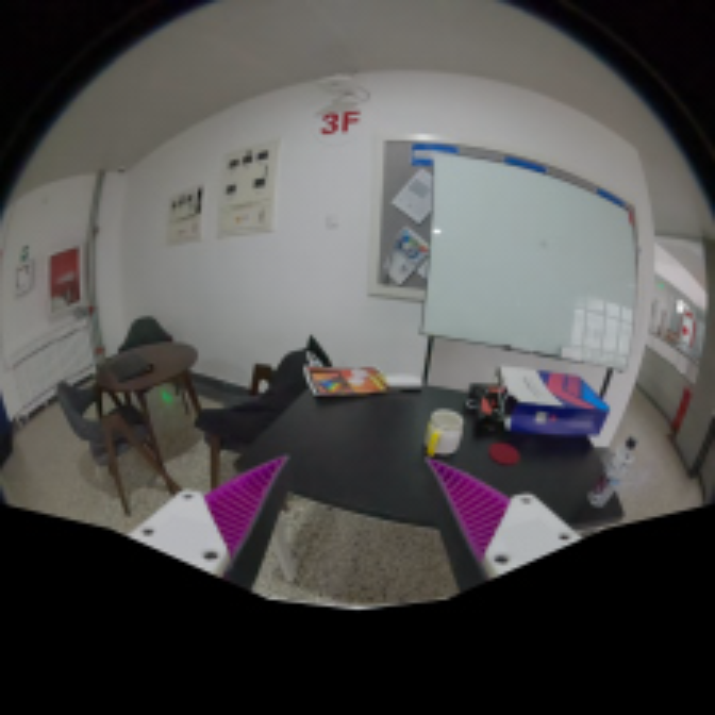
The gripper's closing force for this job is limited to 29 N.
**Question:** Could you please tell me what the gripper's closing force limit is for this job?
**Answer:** The closing force limit is 29 N.

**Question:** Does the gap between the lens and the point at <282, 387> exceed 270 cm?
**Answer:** No

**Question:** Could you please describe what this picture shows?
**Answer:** A fisheye view from a gripper with purple ribbed fingers shows a room with a black table holding a few items, a whiteboard, and a small round table with chairs.

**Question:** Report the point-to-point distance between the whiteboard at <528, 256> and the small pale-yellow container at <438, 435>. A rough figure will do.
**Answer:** ~95 cm

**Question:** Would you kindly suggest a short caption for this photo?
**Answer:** Gripper facing a cluttered black table

